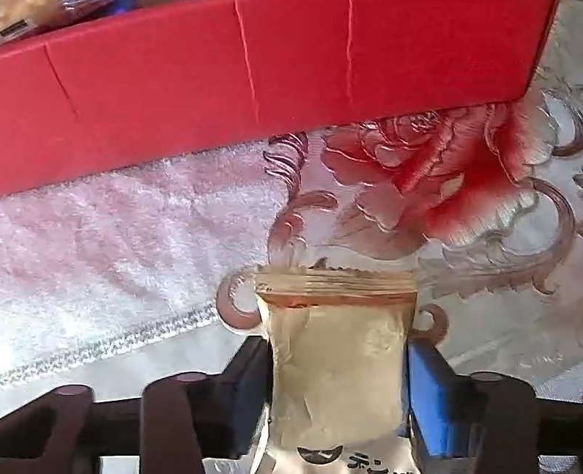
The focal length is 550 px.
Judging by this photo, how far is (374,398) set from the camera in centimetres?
14.2

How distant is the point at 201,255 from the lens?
7.43 inches

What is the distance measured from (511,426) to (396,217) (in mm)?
117

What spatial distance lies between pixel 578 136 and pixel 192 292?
0.543ft

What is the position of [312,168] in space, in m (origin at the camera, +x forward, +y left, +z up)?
(0.205, -0.008, 0.026)

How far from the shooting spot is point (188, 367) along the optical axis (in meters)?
0.168

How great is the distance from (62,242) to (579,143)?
0.210 m

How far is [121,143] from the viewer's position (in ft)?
0.650

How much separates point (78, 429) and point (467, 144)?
17.6 cm

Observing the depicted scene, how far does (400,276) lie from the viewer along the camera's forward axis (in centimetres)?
15.9

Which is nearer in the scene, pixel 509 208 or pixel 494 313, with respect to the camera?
pixel 494 313

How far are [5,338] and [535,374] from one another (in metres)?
0.181

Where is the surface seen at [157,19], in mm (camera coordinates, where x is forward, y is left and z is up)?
(155, 42, 66)

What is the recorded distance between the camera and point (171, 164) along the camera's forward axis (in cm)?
21.2

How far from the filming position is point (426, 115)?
214mm

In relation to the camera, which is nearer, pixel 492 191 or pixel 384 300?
pixel 384 300

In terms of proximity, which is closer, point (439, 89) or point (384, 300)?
point (384, 300)

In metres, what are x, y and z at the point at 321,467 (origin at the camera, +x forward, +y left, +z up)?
(0.135, -0.007, -0.061)

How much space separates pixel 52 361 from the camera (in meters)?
0.171

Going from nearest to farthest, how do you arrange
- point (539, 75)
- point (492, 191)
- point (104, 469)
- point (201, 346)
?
point (104, 469) < point (201, 346) < point (492, 191) < point (539, 75)

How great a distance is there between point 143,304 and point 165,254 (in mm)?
20

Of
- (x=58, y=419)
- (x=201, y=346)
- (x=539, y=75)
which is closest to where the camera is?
(x=58, y=419)

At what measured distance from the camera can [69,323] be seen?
178mm
